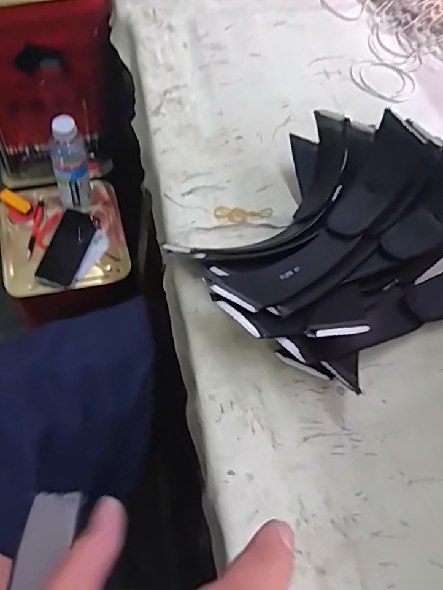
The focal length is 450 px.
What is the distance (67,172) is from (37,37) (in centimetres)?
21.6

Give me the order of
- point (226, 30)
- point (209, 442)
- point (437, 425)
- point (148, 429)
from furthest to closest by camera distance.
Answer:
point (226, 30) > point (148, 429) > point (437, 425) > point (209, 442)

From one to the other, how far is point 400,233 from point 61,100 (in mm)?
659

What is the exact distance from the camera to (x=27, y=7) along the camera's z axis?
2.004 ft

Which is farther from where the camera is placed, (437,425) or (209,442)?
(437,425)

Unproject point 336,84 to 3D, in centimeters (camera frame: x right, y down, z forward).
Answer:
(14.3, -27.7, 62.1)

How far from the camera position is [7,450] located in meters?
0.414

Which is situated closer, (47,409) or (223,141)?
(47,409)

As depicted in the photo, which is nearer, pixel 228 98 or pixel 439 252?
pixel 439 252

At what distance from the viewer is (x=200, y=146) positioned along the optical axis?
0.535m

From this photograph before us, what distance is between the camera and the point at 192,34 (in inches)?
24.46

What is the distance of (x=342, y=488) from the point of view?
1.302 feet

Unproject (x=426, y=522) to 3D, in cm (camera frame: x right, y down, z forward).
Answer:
(16.0, 18.4, 40.0)

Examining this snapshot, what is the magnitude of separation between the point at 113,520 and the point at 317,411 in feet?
0.863

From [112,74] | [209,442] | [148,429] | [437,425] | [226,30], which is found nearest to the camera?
[209,442]

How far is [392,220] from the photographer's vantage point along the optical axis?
0.450m

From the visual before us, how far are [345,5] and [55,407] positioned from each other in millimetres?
702

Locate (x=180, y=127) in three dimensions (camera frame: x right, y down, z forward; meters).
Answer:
(-0.054, -0.203, 0.540)

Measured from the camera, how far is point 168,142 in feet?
1.727

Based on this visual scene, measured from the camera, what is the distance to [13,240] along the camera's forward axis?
2.817ft

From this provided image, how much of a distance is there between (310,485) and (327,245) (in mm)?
214

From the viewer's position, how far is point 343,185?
0.474 metres
